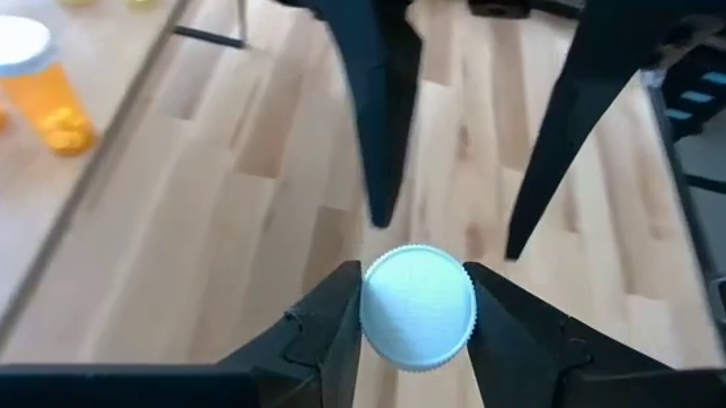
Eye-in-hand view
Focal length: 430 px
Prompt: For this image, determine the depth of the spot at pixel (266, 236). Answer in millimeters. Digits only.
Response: 365

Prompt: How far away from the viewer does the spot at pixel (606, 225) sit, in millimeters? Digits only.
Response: 433

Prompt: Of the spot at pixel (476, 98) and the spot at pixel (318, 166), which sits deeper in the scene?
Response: spot at pixel (476, 98)

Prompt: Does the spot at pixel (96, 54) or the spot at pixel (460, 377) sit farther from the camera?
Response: spot at pixel (460, 377)

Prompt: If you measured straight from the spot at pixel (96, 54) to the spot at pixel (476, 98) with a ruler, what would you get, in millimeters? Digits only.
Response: 377

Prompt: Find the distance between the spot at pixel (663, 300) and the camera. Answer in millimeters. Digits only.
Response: 402

